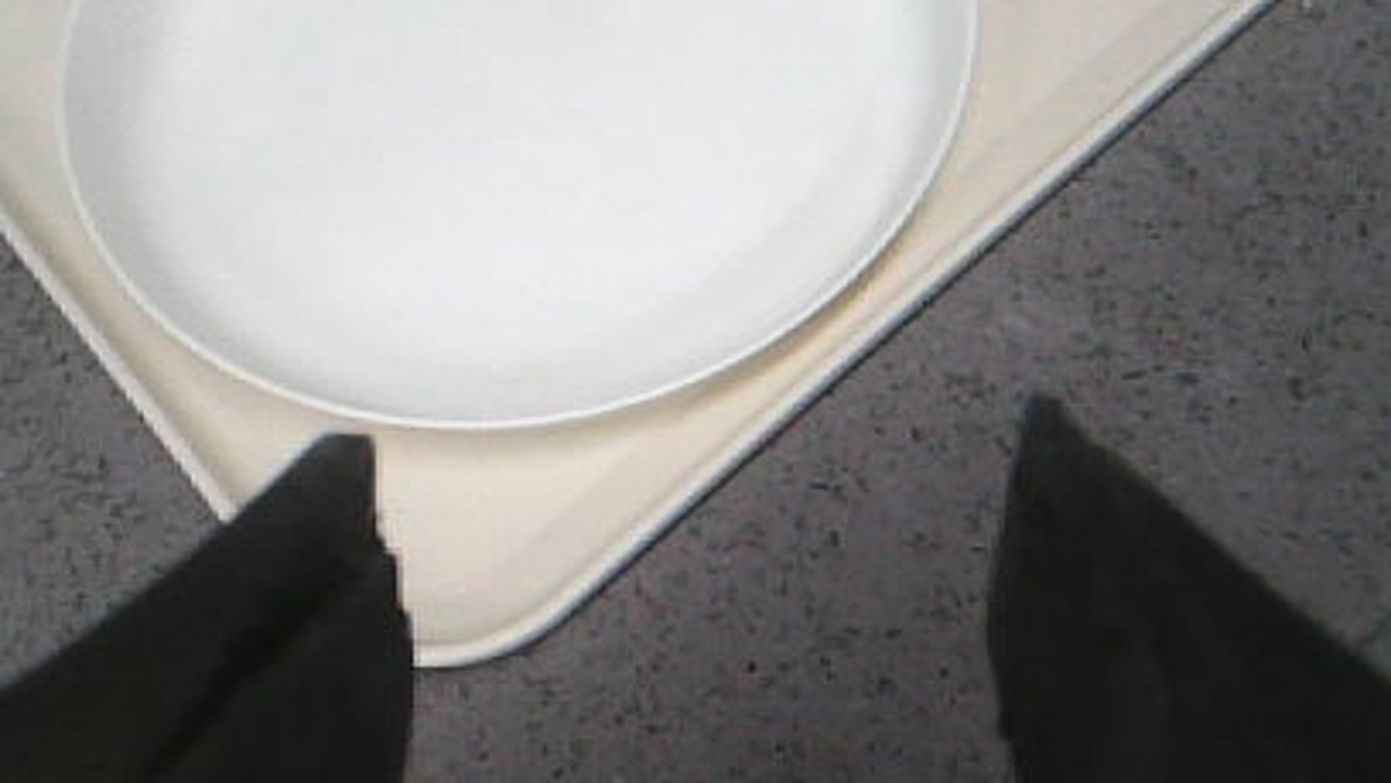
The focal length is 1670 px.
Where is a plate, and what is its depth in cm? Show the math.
Position in the image: (517, 59)
Endpoints: (63, 59), (968, 59)
Size in the image = 968 - 63 = 905 px
Real size ≈ 18.3 cm
Distance = focal length · real size / size in the image = 1670 · 18.3 / 905 = 33.8 cm
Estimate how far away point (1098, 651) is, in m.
0.10
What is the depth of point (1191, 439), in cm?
30.2
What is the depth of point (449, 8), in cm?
36.1
